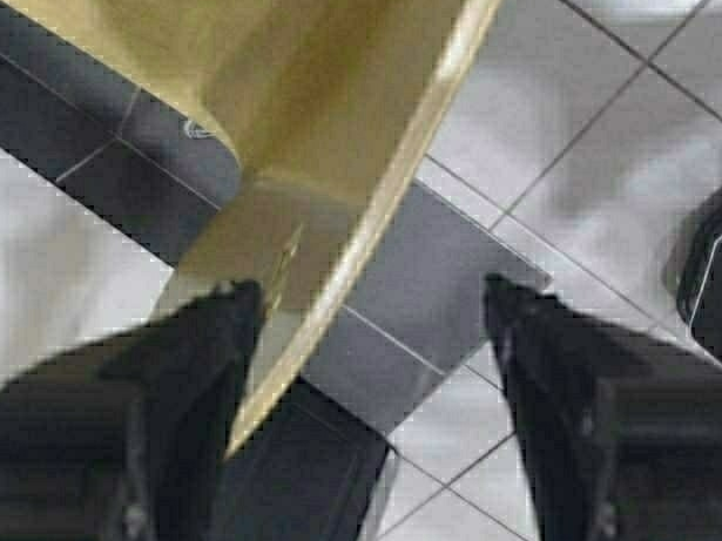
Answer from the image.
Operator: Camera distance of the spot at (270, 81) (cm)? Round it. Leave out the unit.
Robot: 64
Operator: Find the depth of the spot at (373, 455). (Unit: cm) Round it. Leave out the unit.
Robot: 142
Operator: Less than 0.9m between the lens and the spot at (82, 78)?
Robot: No.
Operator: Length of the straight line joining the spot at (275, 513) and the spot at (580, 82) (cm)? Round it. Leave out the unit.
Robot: 82
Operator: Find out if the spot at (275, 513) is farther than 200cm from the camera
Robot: No.
